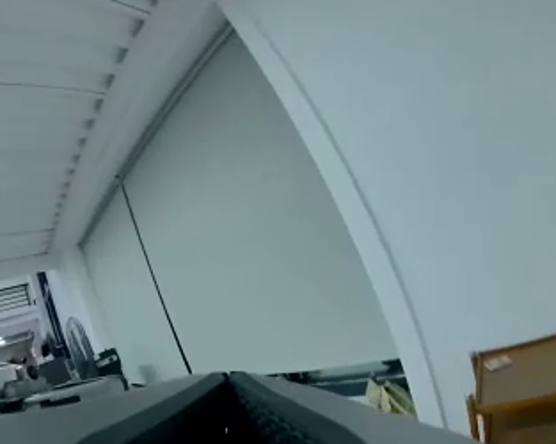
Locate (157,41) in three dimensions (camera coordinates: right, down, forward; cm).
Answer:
(-68.2, -111.0, 138.3)

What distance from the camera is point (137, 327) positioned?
2.340 metres

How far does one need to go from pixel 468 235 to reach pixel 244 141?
3.643 ft

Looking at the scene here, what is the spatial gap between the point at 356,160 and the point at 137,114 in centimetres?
155.8

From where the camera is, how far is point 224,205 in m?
1.542

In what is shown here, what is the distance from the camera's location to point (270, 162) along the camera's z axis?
1348 millimetres

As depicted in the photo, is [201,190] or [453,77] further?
[201,190]

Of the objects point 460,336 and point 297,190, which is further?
point 297,190

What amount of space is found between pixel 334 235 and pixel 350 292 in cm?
26.2

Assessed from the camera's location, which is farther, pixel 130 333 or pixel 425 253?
pixel 130 333

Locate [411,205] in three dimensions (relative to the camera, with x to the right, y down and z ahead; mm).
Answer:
(446, -61, 883)

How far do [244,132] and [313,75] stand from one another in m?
0.521

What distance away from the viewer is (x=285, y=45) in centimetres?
108.1

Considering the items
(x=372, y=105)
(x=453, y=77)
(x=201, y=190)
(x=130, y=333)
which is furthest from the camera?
(x=130, y=333)

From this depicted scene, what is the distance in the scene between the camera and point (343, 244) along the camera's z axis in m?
1.176

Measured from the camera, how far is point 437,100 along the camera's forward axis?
0.802m

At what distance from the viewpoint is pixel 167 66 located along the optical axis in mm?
1469

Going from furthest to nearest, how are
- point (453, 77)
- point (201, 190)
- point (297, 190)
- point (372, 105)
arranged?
point (201, 190)
point (297, 190)
point (372, 105)
point (453, 77)

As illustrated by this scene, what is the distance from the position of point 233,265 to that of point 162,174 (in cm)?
89.5

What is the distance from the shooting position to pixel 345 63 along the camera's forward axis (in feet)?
3.135

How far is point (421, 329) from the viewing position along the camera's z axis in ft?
2.856

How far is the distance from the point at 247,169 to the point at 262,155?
4.54 inches

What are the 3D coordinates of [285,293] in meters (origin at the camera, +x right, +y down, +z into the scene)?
(0.042, 0.370, 1.364)
